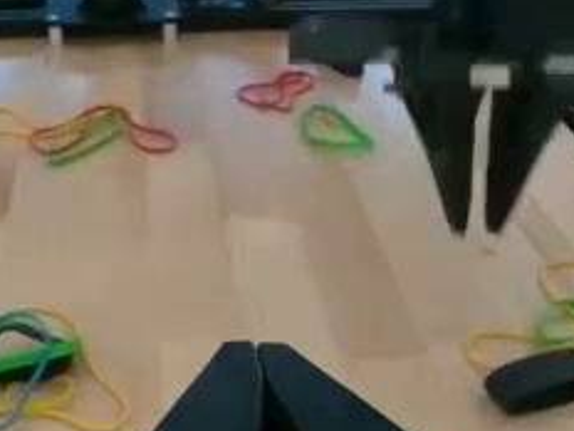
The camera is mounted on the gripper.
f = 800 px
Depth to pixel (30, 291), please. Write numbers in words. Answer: forty-five centimetres
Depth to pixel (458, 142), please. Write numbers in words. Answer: thirty-nine centimetres
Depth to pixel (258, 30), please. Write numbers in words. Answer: seventy-nine centimetres
